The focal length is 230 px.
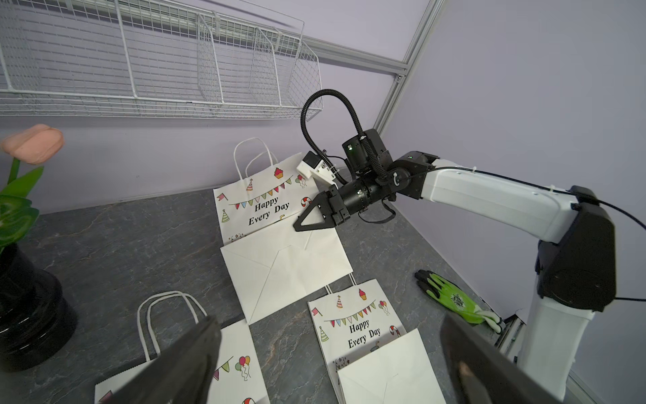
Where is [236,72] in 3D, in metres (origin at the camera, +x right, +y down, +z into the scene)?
(-0.202, -0.268, 0.512)

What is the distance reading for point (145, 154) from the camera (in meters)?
0.532

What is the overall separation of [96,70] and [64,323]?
1.273 ft

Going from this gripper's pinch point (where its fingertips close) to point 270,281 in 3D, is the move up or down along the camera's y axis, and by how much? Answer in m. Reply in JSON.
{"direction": "down", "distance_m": 0.084}

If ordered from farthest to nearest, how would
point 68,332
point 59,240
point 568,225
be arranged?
point 59,240 > point 68,332 > point 568,225

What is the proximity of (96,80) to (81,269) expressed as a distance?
32.2cm

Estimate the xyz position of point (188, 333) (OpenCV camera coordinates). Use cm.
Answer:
(-4.9, 4.5, 8.2)

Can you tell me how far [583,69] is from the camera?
492 millimetres

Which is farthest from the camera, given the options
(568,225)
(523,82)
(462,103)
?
(462,103)

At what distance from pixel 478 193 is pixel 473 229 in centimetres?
45.2

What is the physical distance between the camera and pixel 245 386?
0.368 metres

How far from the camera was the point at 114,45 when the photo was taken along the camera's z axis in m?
0.389

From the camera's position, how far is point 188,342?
79 mm

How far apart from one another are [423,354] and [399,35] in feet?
2.678

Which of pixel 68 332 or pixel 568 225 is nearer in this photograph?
pixel 568 225

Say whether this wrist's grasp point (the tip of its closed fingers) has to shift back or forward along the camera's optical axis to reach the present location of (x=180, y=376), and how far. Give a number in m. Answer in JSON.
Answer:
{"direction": "back", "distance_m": 0.020}

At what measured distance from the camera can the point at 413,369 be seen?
1.488ft

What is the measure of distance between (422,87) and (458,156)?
0.254 metres

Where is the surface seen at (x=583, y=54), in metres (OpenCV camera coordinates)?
(0.557, -0.293, 0.490)

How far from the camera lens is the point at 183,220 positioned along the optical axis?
549 millimetres

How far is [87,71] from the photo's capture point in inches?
15.40

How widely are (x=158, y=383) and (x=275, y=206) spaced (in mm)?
371

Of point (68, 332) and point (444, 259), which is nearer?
point (68, 332)

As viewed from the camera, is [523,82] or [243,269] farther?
[523,82]

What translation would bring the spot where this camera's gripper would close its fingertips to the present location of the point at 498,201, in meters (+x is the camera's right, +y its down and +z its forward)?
(0.233, -0.047, 0.212)

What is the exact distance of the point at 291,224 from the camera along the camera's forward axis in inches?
16.36

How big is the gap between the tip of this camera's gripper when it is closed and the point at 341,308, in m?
0.459
